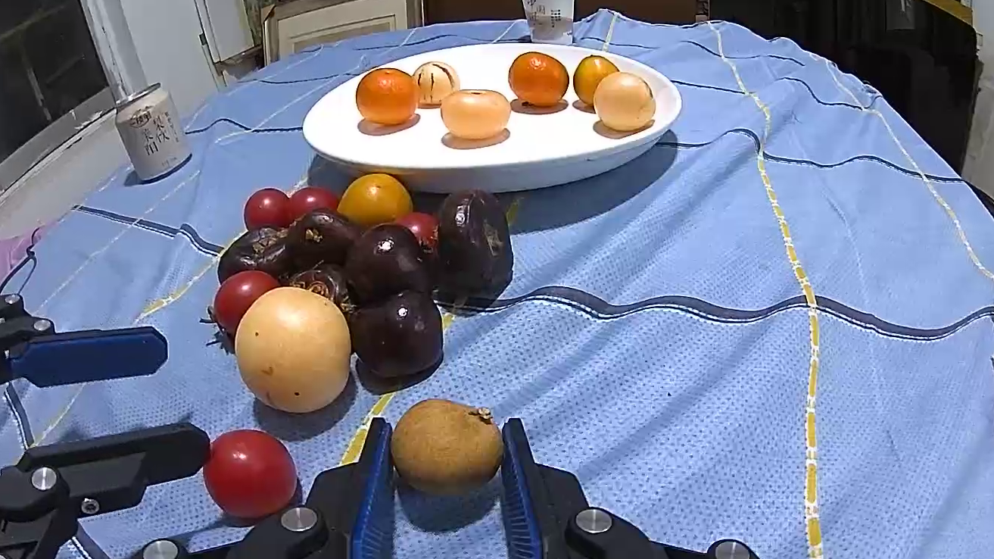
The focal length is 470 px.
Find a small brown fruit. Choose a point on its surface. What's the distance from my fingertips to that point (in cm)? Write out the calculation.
Where the fingertips would meet: pixel (451, 443), depth ≈ 12.9 cm
Small brown fruit: pixel (447, 445), depth ≈ 11.0 cm
Forward = object depth − fingertip depth = 11.0 − 12.9 = -1.9 cm
Right of the fingertips ≈ -0.1 cm
Down from the fingertips ≈ -0.5 cm
Total distance = √(forward² + right² + down²) = √((-1.9)² + (-0.1)² + (-0.5)²) = 2.0 cm
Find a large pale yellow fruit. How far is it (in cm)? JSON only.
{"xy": [292, 357], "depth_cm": 13.8}
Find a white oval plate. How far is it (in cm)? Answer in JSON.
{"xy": [665, 115], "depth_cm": 24.4}
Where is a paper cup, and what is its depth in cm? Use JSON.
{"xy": [548, 11], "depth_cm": 47.0}
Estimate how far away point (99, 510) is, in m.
0.082
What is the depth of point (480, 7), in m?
1.212
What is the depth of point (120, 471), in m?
0.091
